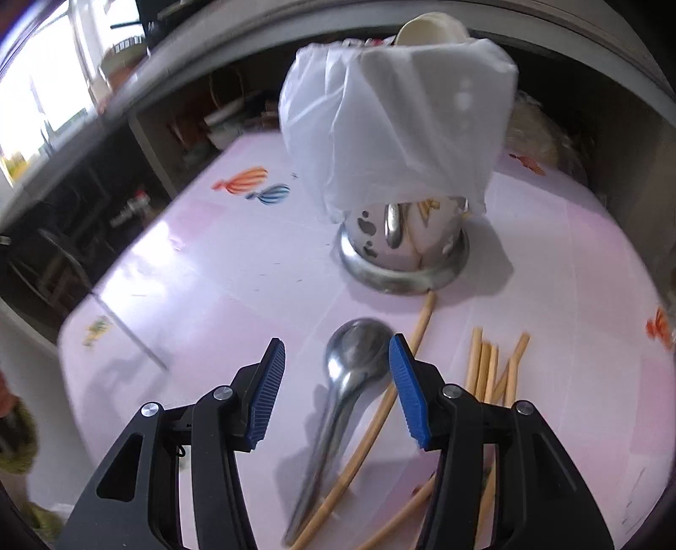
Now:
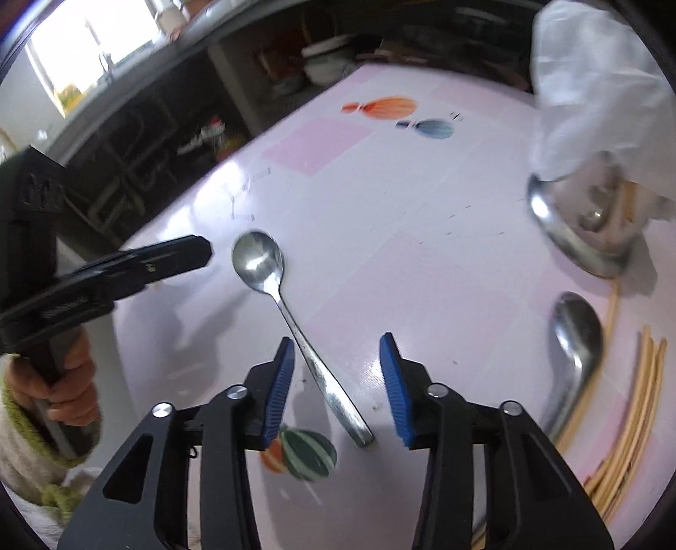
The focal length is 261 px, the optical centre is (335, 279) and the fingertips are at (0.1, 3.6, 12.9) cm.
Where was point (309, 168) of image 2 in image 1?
[183, 246]
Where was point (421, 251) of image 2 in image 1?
[235, 307]
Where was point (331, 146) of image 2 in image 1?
[197, 227]
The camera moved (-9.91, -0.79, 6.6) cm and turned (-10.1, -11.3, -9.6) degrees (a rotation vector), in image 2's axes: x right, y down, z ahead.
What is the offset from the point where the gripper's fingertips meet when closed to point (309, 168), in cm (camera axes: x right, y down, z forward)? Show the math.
Same point in image 1: (183, 246)
Lens distortion: too large to triangulate
Depth ~ 23.7 cm
Right of the camera ~ -2.5 cm
Down from the camera ~ -10.8 cm
Offset = (right, down, depth) - fingertips = (-2.5, -10.8, 23.7) - (0.1, 3.6, 12.9) = (-2.6, -14.4, 10.8) cm
Would the fingertips close on that exact spot? no
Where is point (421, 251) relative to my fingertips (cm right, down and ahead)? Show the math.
Same point in image 1: (235, 307)
Lens distortion: too large to triangulate
Depth ~ 16.4 cm
Right of the camera ~ 5.6 cm
Down from the camera ~ -1.8 cm
Offset = (right, down, depth) - fingertips = (5.6, -1.8, 16.4) - (0.1, 3.6, 12.9) = (5.5, -5.4, 3.5) cm
Would the fingertips close on that exact spot? no
